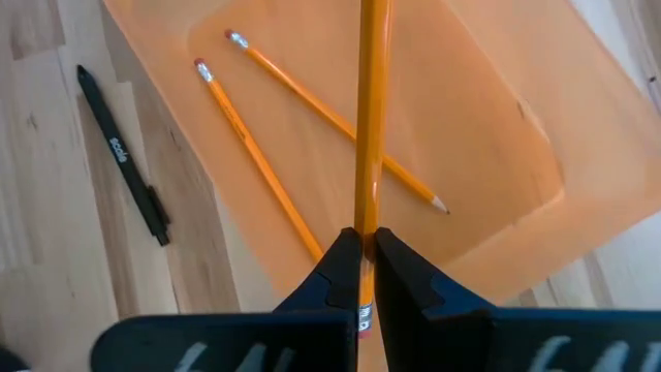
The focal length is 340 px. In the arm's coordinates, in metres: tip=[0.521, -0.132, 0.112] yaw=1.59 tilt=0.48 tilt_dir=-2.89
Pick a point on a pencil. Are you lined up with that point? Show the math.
Pencil: at (371, 124)
Going straight down, the gripper lands at: (372, 232)
Error right in the picture ≈ 0.002 m
Error up in the picture ≈ 0.033 m
Picture right, in the arm's axes = (cos(yaw), sin(yaw)) = (cos(1.59), sin(1.59)) = (-0.019, 1.000)
Picture up, in the arm's axes = (-sin(yaw), cos(yaw)) = (-1.000, -0.019)
Move = error right * picture right + error up * picture up = 0.002 * (-0.019, 1.000) + 0.033 * (-1.000, -0.019) = (-0.033, 0.001) m
Goal = tip + move = (0.521, -0.132) + (-0.033, 0.001) = (0.488, -0.131) m
Distance to move = sqrt((-0.033)^2 + 0.001^2) = 0.033 m
Lined up (within 0.02 m)? 0.033 >= 0.02, so no
